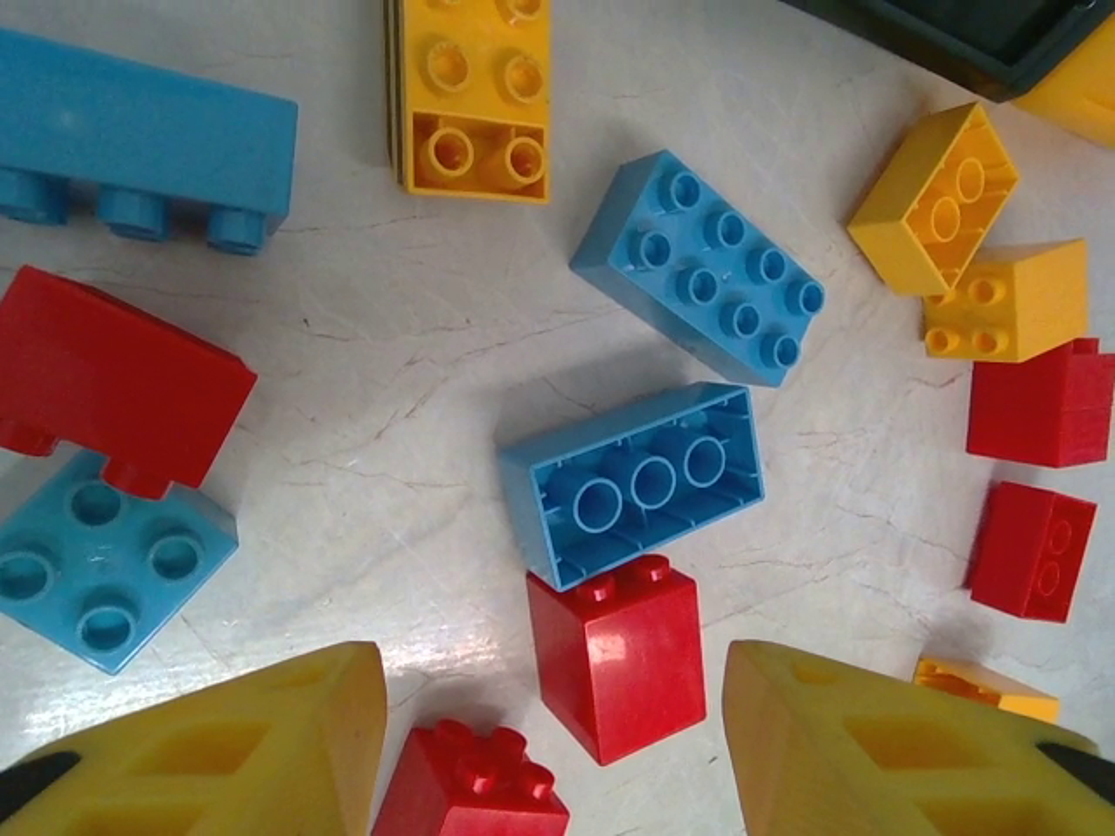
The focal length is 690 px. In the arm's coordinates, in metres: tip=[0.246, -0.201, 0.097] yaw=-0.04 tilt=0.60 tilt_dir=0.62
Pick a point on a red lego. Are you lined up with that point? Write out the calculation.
Red lego: pixel (459, 782)
Where the gripper would land if lowered vertically: (391, 540)
Gap right in the picture ≈ 0.007 m
Gap up in the picture ≈ -0.052 m
Picture right, in the arm's axes = (cos(yaw), sin(yaw)) = (cos(-0.04), sin(-0.04)) = (0.999, -0.040)
Picture up, in the arm's axes = (-sin(yaw), cos(yaw)) = (0.040, 0.999)
Move = gap right * picture right + gap up * picture up = 0.007 * (0.999, -0.040) + (-0.052) * (0.040, 0.999) = (0.005, -0.052) m
Goal = tip + move = (0.246, -0.201) + (0.005, -0.052) = (0.251, -0.253) m
Distance to move = sqrt(0.005^2 + (-0.052)^2) = 0.052 m
Lined up (within 0.02 m)? 0.052 >= 0.02, so no
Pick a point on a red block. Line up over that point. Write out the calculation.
Red block: pixel (98, 375)
Where the gripper would land if lowered vertically: (391, 540)
Gap right in the picture ≈ -0.053 m
Gap up in the picture ≈ 0.041 m
Picture right, in the arm's axes = (cos(yaw), sin(yaw)) = (cos(-0.04), sin(-0.04)) = (0.999, -0.040)
Picture up, in the arm's axes = (-sin(yaw), cos(yaw)) = (0.040, 0.999)
Move = gap right * picture right + gap up * picture up = -0.053 * (0.999, -0.040) + 0.041 * (0.040, 0.999) = (-0.051, 0.043) m
Goal = tip + move = (0.246, -0.201) + (-0.051, 0.043) = (0.195, -0.158) m
Distance to move = sqrt((-0.051)^2 + 0.043^2) = 0.067 m
Lined up already (within 0.02 m)? 0.067 >= 0.02, so no
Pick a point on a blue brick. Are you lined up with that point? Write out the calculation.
Blue brick: pixel (668, 248)
Where the gripper would land if lowered vertically: (391, 540)
Gap right in the picture ≈ 0.059 m
Gap up in the picture ≈ 0.067 m
Picture right, in the arm's axes = (cos(yaw), sin(yaw)) = (cos(-0.04), sin(-0.04)) = (0.999, -0.040)
Picture up, in the arm's axes = (-sin(yaw), cos(yaw)) = (0.040, 0.999)
Move = gap right * picture right + gap up * picture up = 0.059 * (0.999, -0.040) + 0.067 * (0.040, 0.999) = (0.062, 0.065) m
Goal = tip + move = (0.246, -0.201) + (0.062, 0.065) = (0.308, -0.136) m
Distance to move = sqrt(0.062^2 + 0.065^2) = 0.090 m
Lined up (within 0.02 m)? 0.090 >= 0.02, so no
